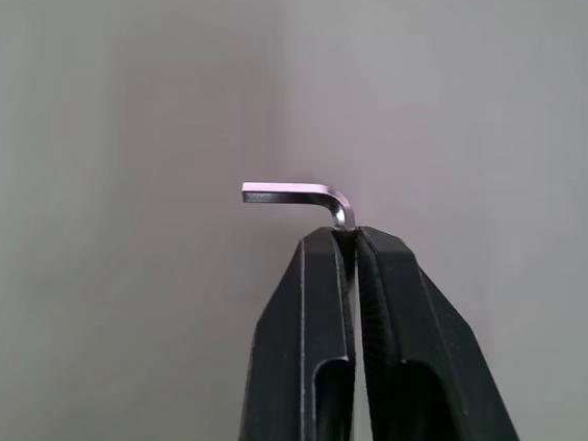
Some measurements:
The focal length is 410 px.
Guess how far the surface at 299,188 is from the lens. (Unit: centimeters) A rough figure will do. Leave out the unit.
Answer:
9
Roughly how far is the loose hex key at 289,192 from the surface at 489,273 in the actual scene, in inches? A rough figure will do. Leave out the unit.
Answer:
2
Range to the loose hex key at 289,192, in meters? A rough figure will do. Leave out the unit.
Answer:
0.09
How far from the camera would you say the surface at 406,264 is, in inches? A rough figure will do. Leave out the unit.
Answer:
3
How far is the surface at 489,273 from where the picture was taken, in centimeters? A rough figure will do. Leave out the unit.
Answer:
11
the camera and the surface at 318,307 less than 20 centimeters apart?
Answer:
yes
